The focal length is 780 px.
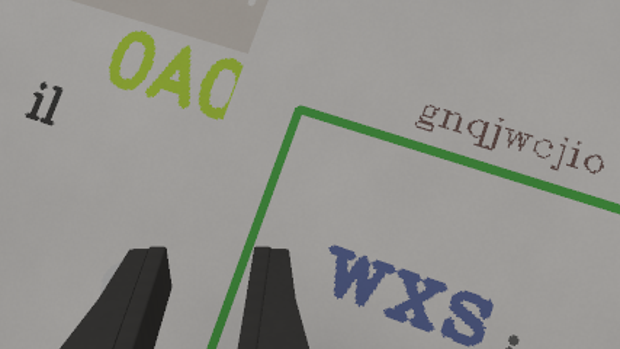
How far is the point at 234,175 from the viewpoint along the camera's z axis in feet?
0.65

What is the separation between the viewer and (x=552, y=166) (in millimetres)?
180

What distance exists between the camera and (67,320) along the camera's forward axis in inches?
7.85

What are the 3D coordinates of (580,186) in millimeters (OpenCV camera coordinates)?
(63, 3, 178)

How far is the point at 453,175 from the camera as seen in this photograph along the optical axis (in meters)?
0.18

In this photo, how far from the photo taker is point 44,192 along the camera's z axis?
0.21 m

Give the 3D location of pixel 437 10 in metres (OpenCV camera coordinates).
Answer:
(0.032, -0.041, 0.193)

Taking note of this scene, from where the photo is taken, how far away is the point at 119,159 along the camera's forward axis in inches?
8.05

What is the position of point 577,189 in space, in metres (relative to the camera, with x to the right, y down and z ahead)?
(0.062, 0.004, 0.178)

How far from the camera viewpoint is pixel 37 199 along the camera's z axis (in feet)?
0.68

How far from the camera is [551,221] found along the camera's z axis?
178 mm

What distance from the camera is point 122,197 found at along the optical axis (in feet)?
0.66
